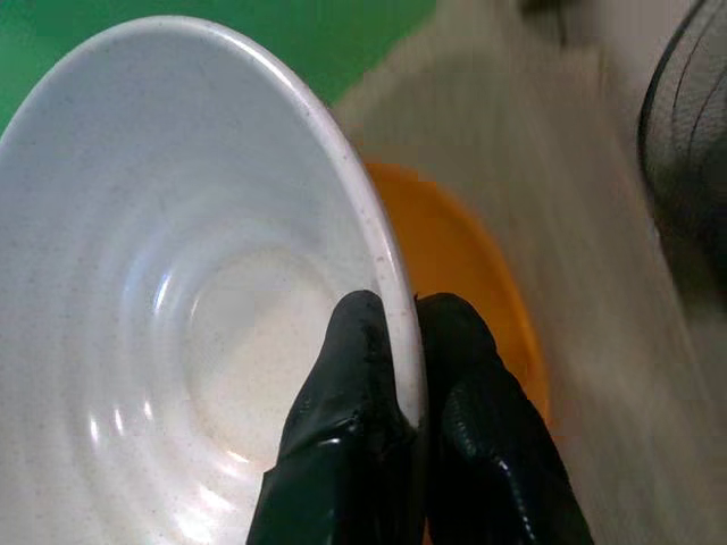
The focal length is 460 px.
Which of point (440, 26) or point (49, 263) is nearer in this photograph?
point (49, 263)

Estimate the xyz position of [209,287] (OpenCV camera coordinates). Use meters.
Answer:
(-0.049, 0.006, 0.147)

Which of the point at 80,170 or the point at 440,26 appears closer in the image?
the point at 80,170

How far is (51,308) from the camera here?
0.500 feet

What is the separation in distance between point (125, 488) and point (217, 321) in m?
0.063

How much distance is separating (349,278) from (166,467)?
0.095 metres

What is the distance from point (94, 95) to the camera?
12.7cm

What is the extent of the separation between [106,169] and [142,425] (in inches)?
3.34

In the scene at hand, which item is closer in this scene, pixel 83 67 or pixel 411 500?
pixel 411 500

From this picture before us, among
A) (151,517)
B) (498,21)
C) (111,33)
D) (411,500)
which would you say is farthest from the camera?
(498,21)

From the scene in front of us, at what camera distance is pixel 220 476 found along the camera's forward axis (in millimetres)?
141

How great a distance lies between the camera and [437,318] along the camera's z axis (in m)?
0.077

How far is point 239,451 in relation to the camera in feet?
0.459

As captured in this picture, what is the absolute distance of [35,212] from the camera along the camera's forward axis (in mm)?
147

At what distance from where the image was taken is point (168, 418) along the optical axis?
0.152m

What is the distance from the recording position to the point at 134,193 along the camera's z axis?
147 mm

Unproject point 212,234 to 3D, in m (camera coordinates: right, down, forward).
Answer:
(-0.047, -0.011, 0.144)

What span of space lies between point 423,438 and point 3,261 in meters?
0.151

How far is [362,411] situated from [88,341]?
0.137 m

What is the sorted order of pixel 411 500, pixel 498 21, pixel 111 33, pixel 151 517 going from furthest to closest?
pixel 498 21 → pixel 151 517 → pixel 111 33 → pixel 411 500

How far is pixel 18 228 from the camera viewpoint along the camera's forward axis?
148mm

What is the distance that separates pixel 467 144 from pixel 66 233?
18.6cm

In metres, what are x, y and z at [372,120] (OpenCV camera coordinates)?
(0.005, -0.096, 0.298)
